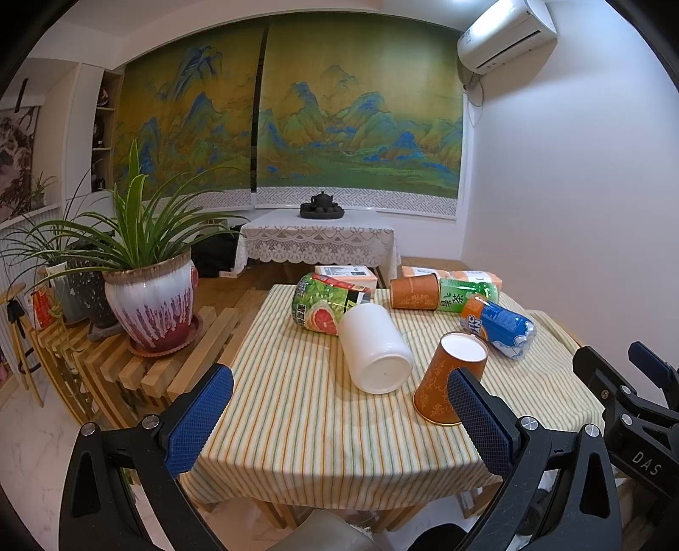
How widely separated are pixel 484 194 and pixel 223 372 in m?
1.886

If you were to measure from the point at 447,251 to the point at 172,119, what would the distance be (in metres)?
2.482

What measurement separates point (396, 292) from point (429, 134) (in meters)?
1.650

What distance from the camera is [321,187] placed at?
1.739m

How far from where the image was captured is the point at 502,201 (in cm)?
131.3

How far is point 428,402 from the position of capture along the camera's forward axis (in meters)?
0.249

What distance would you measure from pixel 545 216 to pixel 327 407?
1305mm

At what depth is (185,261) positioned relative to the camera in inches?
13.12

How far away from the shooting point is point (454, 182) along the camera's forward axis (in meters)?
1.700

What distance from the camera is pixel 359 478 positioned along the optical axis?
19.0cm

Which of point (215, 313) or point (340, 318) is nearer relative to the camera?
point (340, 318)

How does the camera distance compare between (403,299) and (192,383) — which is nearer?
(192,383)

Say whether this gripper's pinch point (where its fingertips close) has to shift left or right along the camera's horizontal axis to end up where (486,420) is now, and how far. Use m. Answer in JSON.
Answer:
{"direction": "right", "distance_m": 0.050}

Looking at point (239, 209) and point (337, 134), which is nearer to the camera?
point (337, 134)

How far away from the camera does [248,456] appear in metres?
0.196

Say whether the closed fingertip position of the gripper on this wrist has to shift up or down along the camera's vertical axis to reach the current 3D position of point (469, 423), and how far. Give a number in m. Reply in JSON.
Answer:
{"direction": "down", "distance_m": 0.018}

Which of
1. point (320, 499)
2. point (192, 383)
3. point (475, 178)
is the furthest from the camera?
point (475, 178)

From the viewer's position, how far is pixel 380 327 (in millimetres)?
294

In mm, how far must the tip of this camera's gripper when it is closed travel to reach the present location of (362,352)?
143

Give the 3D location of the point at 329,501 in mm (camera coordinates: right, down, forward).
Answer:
(-13, 221, 204)

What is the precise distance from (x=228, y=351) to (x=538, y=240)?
136.9 centimetres

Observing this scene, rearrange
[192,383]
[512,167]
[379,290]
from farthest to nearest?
[512,167], [379,290], [192,383]

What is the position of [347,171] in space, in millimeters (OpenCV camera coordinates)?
(45, -814, 1691)

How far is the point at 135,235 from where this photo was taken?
27.1 cm

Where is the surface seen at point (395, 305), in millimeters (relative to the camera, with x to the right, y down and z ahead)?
(100, 31, 473)

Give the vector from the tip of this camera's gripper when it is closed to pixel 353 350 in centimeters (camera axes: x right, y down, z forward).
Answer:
(1.3, 3.3, 15.1)

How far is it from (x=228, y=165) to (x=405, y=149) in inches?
50.34
